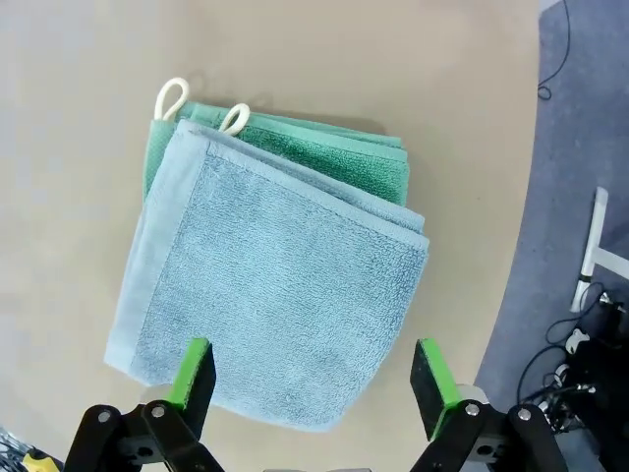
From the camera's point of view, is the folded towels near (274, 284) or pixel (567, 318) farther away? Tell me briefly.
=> Pixel (567, 318) is deeper.
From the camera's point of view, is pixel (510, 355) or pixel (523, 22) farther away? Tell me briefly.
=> Pixel (510, 355) is deeper.
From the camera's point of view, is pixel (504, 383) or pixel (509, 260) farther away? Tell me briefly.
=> Pixel (504, 383) is deeper.
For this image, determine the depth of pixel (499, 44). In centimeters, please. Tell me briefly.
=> Approximately 21.3 centimetres.
